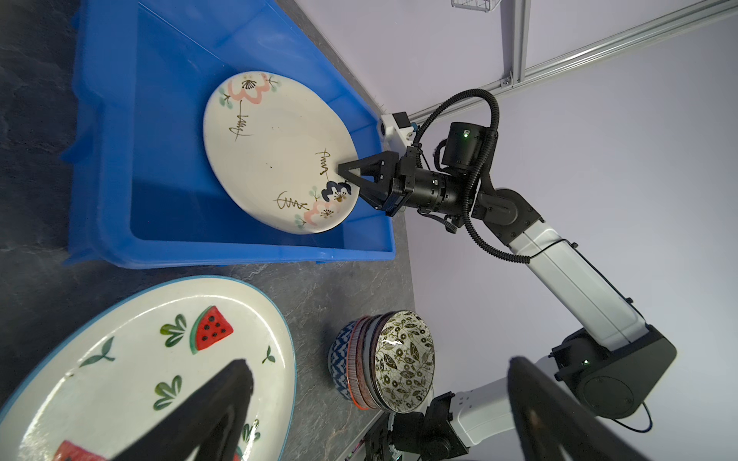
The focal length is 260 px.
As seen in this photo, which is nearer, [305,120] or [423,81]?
[305,120]

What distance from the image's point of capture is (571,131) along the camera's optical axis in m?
0.703

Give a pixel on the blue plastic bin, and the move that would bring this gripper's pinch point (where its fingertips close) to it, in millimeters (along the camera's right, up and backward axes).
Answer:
(104, 139), offset (-131, 91, -33)

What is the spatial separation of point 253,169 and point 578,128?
815 mm

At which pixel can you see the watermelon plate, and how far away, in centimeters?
(132, 359), 17.6 centimeters

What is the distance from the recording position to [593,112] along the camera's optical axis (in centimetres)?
68.7

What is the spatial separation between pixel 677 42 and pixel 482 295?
2.438ft

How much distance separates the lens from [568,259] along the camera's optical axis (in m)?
0.348

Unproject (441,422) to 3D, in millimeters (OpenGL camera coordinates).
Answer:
(116, -312, -443)

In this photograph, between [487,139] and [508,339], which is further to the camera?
[508,339]

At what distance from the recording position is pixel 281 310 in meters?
0.330

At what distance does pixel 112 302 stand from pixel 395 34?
2.193ft

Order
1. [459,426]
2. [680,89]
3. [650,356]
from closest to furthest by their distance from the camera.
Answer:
1. [650,356]
2. [459,426]
3. [680,89]

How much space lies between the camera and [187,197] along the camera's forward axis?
0.243 metres

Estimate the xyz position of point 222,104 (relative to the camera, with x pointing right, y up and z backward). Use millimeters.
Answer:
(-161, 122, -277)

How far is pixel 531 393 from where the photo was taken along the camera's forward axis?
3.16 inches

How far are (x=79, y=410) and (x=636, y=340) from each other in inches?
20.93

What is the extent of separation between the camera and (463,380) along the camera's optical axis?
28.48 inches

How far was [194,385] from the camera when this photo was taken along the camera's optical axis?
0.208m
